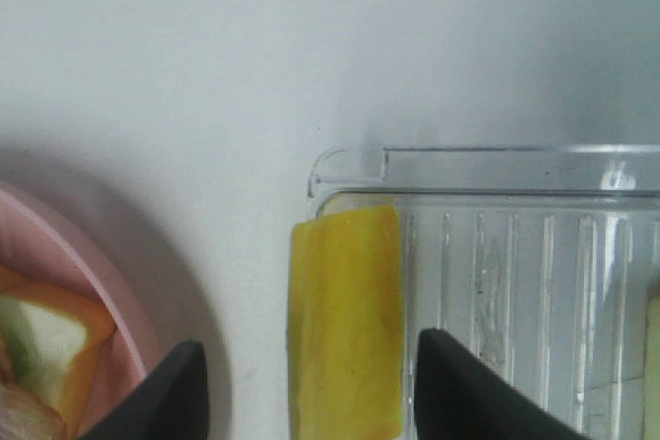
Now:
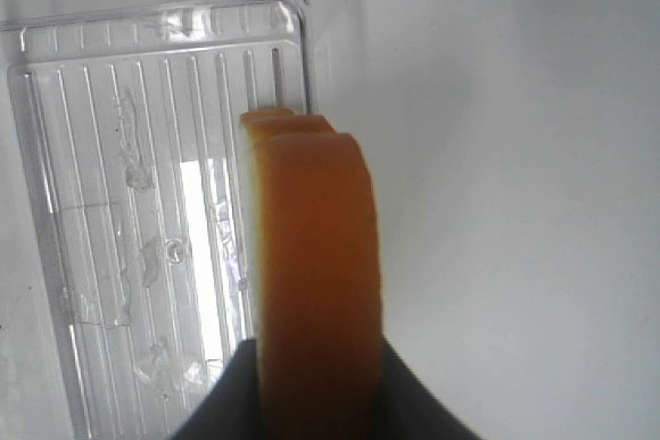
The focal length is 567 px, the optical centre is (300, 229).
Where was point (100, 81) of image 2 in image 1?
[463, 232]
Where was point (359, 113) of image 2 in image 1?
out of view
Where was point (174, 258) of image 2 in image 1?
out of view
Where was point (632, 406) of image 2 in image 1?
out of view
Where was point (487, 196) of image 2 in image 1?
out of view
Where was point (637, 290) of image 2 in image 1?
out of view
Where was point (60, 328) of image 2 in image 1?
out of view
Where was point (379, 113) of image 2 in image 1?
out of view
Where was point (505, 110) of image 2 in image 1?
out of view
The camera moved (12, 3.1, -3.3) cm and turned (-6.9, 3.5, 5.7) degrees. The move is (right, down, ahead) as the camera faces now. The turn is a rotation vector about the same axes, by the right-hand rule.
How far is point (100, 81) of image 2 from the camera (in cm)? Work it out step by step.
Same point in image 1: (463, 232)
Lens distortion: small
With the camera's turn undone = (463, 232) rotated by (6.9, -3.5, -5.7) degrees = (423, 150)
Disparity in x = 423 − 100 = 323 px
Pixels from centre = 423 − 300 = 123 px
Depth = (focal length × move right − pixels from centre × move ahead) ÷ disparity = (567 × 12 − 123 × (-3.3)) ÷ 323 = (6804 − (-405.9)) ÷ 323 = 7209.9 ÷ 323 = 22.3 cm
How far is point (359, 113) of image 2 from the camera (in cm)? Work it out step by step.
Same point in image 1: out of view, so can't triangulate
Depth by eye ≈ 21.6 cm
